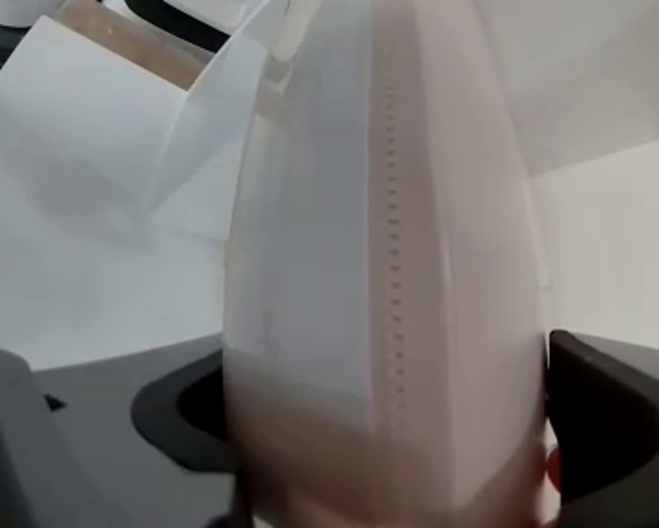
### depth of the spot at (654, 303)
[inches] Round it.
6 in

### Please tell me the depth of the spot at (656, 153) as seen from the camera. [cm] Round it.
12 cm

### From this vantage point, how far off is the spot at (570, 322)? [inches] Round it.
8 in

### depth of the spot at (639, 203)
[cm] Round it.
14 cm

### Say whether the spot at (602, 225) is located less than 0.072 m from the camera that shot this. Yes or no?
no

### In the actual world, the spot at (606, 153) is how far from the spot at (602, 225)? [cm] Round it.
7 cm

